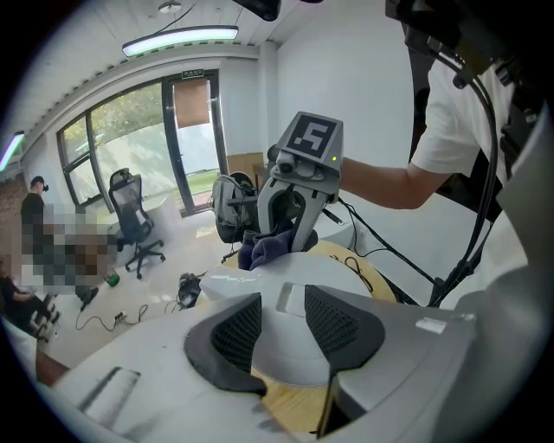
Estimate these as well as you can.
<question>Please tell me the depth of the surface at (396, 245) as seen from the camera. Round it.</question>
<answer>3 ft</answer>
<question>How far away from the viewer does the surface at (238, 164) sit? Round it.</question>
<answer>6 ft</answer>
<question>Compute the depth difference, the surface at (175, 208) minus the surface at (281, 119). Round it.</question>
<answer>1 ft</answer>
